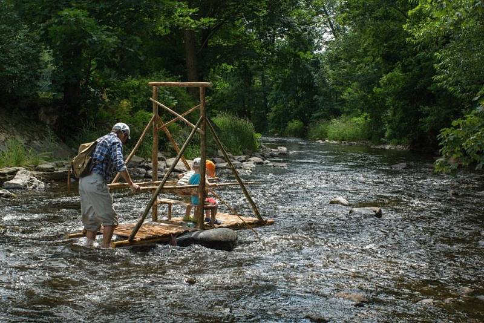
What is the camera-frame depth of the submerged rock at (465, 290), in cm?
737.9
